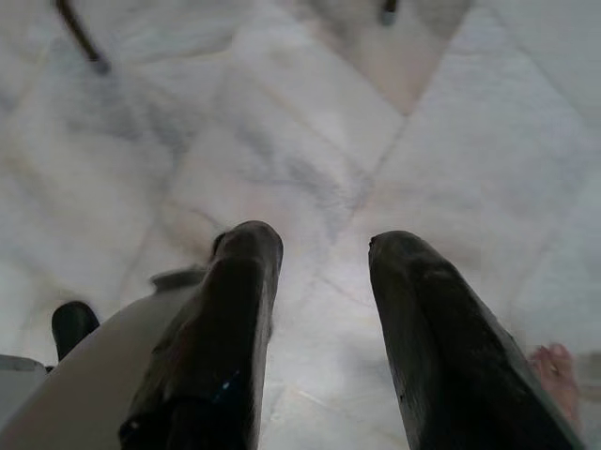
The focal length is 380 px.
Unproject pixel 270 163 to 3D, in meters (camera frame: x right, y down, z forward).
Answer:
(-0.048, -0.094, 0.653)

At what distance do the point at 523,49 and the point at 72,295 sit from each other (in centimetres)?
89.8

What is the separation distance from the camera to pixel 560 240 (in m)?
0.70

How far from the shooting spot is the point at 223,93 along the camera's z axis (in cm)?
64.3

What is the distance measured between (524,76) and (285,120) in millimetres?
437

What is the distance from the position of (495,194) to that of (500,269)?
0.14m

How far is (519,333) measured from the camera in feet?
2.29

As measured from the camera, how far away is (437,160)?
671 mm

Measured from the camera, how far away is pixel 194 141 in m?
0.64

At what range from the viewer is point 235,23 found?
0.64m

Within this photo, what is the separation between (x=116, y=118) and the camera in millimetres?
634

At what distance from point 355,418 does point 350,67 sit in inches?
24.47

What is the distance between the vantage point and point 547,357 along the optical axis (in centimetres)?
59.2

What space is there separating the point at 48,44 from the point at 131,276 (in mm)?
404

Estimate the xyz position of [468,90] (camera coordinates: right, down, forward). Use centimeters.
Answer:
(30.0, -22.7, 67.0)

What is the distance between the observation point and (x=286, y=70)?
648 mm

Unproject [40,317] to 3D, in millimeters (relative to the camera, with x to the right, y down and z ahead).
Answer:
(-435, 168, 641)

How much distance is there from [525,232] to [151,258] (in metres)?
0.67
